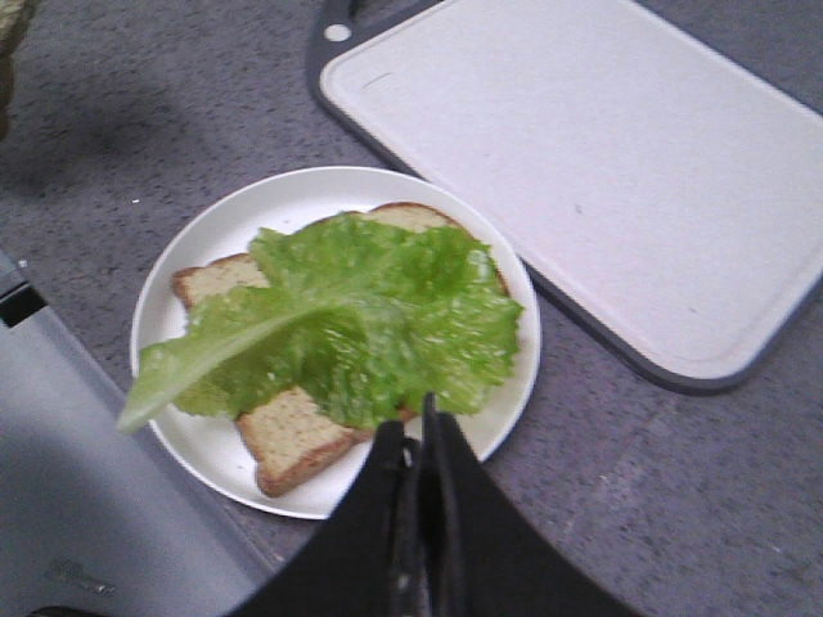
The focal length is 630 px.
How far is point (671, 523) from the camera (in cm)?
27.4
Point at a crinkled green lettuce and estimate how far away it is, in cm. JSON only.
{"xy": [376, 315], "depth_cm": 25.5}
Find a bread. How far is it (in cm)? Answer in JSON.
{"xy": [292, 442], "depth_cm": 25.5}
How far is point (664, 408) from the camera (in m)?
0.304
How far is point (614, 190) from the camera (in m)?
0.370
